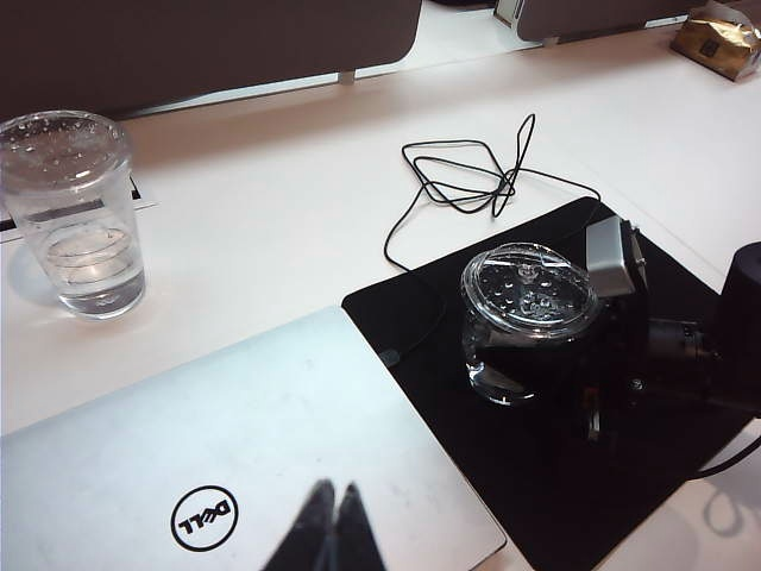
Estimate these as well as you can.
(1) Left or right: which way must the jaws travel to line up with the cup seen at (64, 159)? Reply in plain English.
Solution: Pretty sure it's left.
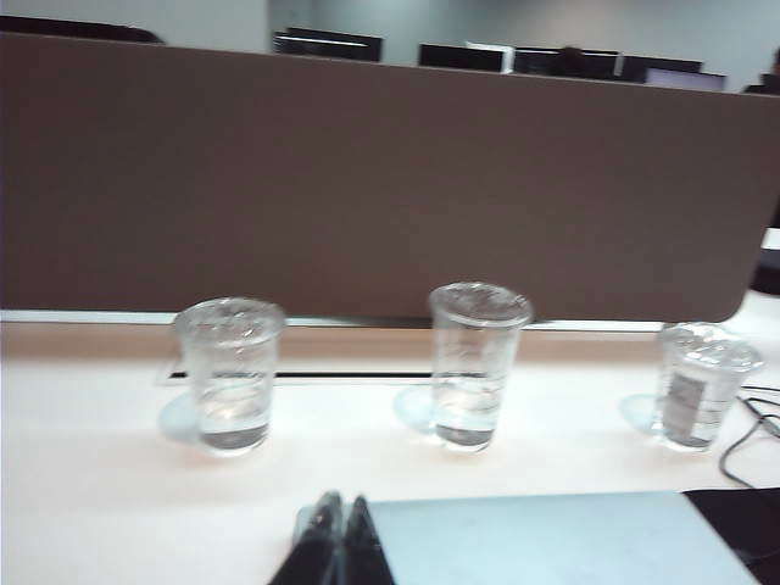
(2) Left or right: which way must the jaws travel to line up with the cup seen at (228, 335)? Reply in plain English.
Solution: Pretty sure it's left.
